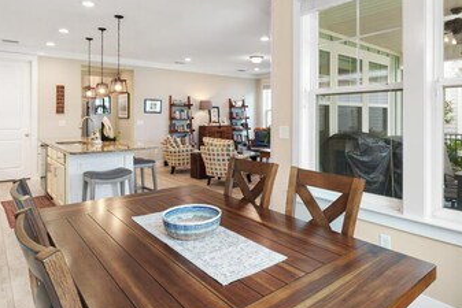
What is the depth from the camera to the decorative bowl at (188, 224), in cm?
133.7
